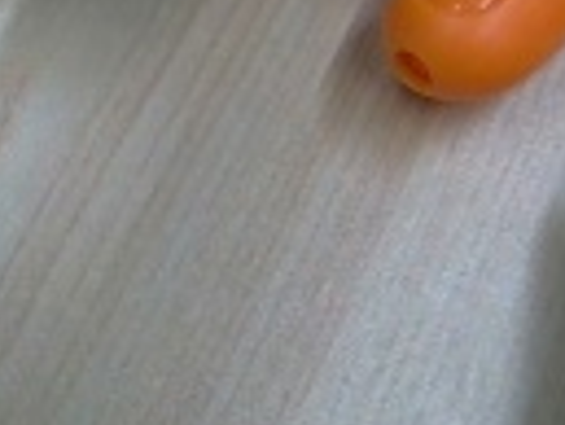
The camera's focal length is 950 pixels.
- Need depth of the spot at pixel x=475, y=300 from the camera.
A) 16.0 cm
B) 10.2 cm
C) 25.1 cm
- B) 10.2 cm
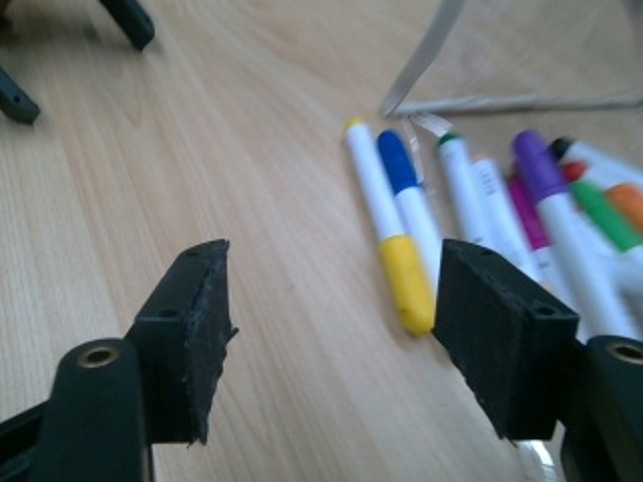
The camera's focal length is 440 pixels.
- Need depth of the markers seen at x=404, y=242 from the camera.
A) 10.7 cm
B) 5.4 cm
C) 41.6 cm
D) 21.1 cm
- D) 21.1 cm
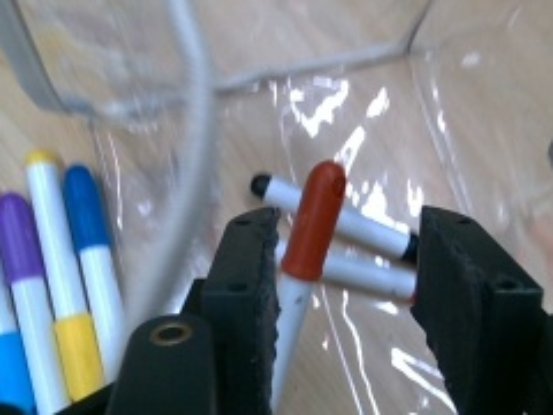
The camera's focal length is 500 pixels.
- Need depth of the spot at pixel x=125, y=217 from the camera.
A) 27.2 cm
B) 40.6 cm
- A) 27.2 cm
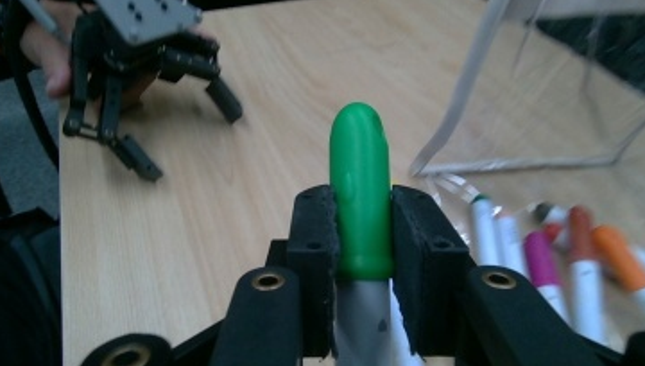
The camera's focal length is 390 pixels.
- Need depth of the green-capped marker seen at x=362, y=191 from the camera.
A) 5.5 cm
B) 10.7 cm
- B) 10.7 cm
